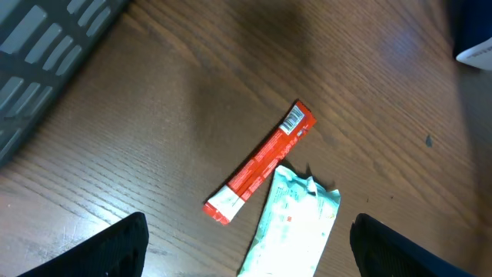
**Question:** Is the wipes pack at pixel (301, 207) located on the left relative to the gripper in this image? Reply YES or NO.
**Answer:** NO

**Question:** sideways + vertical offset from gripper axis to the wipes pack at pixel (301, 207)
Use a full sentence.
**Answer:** The sideways and vertical offset from the gripper's axis to the wipes pack at pixel (301, 207) is 5.6 cm to the right and 10.3 cm down.

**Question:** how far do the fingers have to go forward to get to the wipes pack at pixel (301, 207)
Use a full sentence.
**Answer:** Along where the gripper points, the separation between its tips and the wipes pack at pixel (301, 207) is 12.9 cm.

